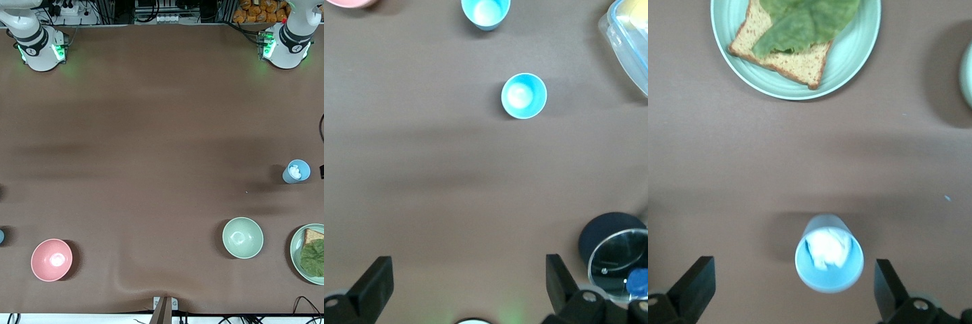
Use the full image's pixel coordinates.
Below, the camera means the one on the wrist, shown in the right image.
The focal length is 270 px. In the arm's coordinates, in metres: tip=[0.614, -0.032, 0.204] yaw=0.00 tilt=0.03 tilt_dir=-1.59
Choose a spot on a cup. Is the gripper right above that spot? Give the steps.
Cup: at (829, 253)
Spot straight below the gripper: (805, 196)
Offset right in the picture: about 0.031 m
Offset up in the picture: about -0.063 m
Picture right, in the arm's axes = (cos(yaw), sin(yaw)) = (cos(0.00), sin(0.00)) = (1.000, 0.000)
Picture up, in the arm's axes = (-sin(yaw), cos(yaw)) = (0.000, 1.000)
Move = offset right * picture right + offset up * picture up = 0.031 * (1.000, 0.000) + (-0.063) * (0.000, 1.000) = (0.031, -0.063) m
Goal = tip + move = (0.614, -0.032) + (0.031, -0.063) = (0.645, -0.095) m
Distance to move = sqrt(0.031^2 + (-0.063)^2) = 0.070 m
Lined up (within 0.02 m)? 0.070 >= 0.02, so no
